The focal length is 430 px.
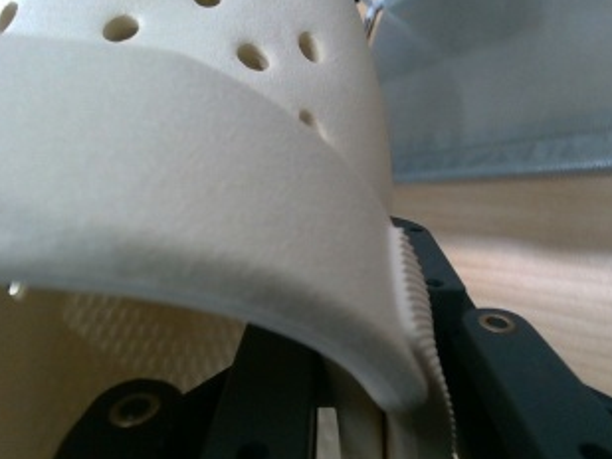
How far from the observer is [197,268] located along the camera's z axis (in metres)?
0.047

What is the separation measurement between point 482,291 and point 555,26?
0.694ft

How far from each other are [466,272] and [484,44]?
0.210 m

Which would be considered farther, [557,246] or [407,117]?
[407,117]

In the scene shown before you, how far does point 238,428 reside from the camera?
5.4 centimetres

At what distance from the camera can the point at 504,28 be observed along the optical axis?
1.189 feet

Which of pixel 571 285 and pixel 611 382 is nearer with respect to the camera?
pixel 611 382

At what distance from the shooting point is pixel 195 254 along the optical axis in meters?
0.047

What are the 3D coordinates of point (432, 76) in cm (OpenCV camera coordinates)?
(12.6, -15.3, 42.2)

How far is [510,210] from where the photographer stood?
305mm

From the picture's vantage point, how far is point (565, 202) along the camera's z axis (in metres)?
0.273

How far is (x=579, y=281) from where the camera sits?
25.0 cm

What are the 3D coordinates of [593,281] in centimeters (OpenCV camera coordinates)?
(16.8, 3.1, 24.4)

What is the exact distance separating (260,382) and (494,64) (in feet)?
1.239

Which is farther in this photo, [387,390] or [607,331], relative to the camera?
[607,331]

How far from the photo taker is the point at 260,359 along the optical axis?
0.224 ft

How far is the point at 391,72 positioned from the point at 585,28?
0.218m
